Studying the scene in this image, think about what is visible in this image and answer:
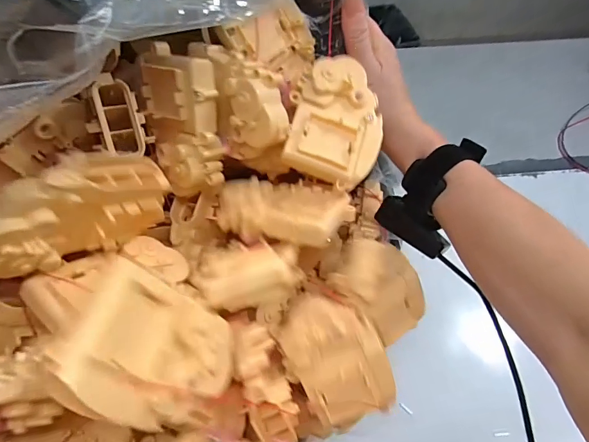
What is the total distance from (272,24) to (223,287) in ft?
0.68

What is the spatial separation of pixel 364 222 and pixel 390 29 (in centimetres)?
204.3

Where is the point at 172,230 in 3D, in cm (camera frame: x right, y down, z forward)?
(-9.4, 0.8, 31.3)

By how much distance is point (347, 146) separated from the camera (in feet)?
0.96

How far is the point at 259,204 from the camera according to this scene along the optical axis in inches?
11.45

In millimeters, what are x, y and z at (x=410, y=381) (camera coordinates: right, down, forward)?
(165, 229, 551)

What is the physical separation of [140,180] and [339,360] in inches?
7.42

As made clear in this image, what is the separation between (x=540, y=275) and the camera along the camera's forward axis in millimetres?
244

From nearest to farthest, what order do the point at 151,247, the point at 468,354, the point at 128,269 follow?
the point at 128,269 → the point at 151,247 → the point at 468,354

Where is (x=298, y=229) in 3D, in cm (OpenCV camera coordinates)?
(0.4, 0.6, 27.9)

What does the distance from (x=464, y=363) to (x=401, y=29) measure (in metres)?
1.96

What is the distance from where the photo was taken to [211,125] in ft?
0.91

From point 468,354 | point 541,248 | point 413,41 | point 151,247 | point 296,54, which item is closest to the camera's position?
point 541,248

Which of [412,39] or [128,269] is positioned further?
[412,39]

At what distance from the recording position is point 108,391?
0.597ft

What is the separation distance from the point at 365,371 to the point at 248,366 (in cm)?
8.7

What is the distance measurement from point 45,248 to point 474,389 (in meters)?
0.50

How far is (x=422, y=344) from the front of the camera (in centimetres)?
54.6

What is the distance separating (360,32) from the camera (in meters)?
0.32

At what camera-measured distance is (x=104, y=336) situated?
184mm

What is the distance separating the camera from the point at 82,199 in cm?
21.1

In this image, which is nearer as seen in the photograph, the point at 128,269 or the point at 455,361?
the point at 128,269
